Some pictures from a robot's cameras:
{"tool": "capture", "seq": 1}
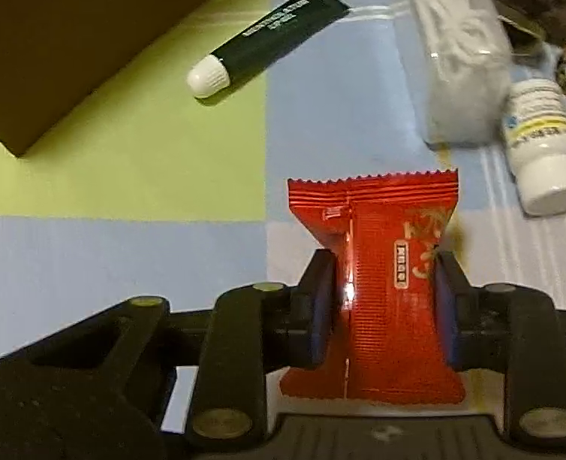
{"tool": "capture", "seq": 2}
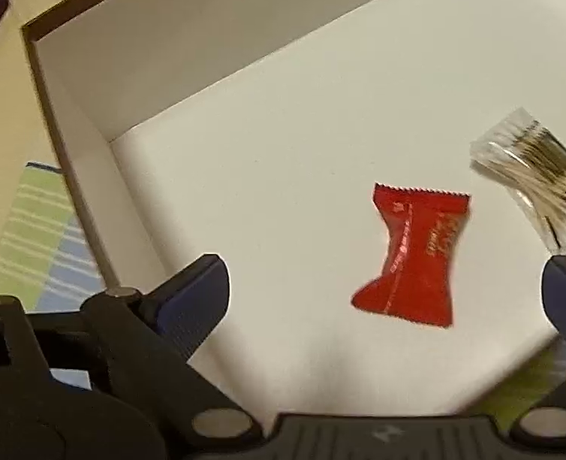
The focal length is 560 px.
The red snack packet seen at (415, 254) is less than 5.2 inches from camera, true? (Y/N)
N

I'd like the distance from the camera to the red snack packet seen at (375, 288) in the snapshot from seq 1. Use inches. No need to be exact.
5

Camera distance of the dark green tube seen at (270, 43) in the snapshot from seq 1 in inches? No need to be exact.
9

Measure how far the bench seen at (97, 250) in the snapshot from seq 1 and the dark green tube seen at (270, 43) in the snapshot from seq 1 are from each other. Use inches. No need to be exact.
4

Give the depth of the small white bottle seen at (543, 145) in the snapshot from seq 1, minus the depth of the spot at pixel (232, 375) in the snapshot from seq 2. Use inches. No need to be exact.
-4

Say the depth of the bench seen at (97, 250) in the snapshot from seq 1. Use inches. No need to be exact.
8

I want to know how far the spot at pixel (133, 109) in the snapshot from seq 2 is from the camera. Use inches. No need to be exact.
13

